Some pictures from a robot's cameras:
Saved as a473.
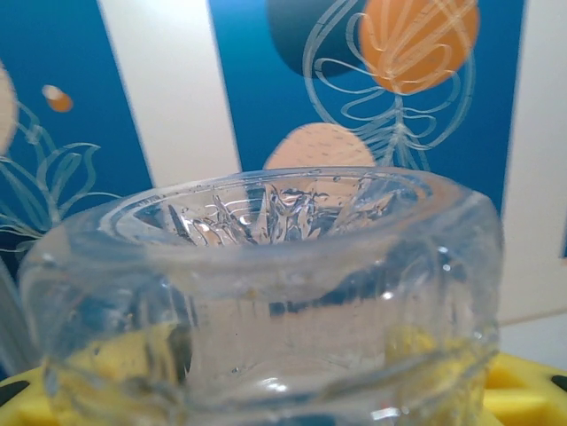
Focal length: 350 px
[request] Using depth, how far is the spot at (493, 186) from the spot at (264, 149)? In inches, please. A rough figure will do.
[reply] 15
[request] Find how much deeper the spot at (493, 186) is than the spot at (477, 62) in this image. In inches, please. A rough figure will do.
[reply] 3
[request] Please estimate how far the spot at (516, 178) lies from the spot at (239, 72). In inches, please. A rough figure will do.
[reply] 18
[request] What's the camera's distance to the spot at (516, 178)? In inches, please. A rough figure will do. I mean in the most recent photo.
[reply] 22
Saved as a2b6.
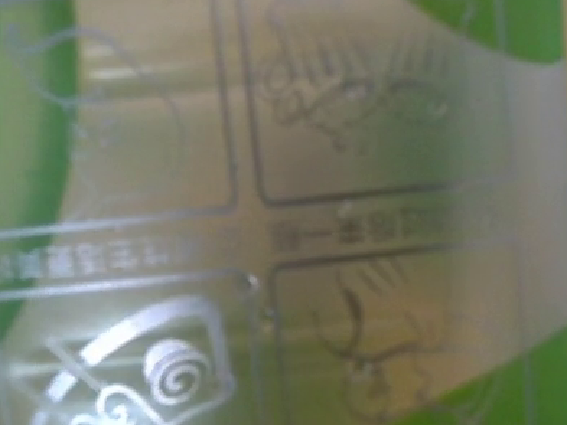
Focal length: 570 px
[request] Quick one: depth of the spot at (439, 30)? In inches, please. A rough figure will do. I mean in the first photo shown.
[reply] 18
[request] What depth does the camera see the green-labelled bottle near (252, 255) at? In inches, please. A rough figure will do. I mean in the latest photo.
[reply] 2
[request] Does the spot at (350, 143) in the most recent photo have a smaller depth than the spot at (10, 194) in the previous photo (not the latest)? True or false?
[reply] True.
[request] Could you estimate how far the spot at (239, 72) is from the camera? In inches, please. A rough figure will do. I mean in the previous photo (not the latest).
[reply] 18
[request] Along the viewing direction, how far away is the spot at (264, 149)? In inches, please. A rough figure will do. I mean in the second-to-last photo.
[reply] 19
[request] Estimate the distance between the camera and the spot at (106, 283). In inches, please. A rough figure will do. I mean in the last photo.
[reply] 2
